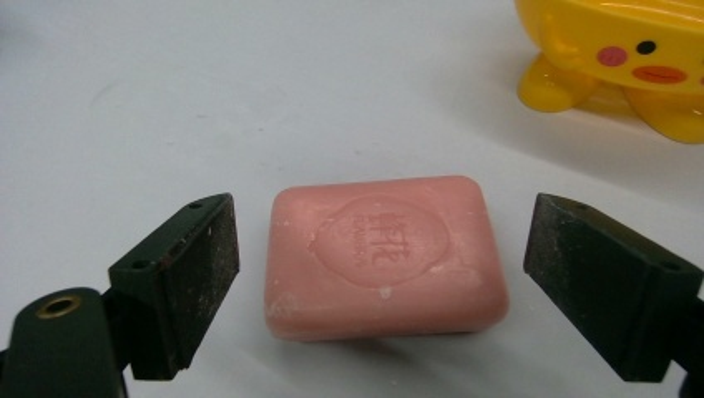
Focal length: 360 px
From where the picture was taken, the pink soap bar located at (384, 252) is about 117 mm away.
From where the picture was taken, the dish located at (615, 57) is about 137 mm away.
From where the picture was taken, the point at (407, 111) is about 186 mm away.
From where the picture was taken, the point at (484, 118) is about 180 mm away.
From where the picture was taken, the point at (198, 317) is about 77 mm away.
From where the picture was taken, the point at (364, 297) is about 111 mm away.
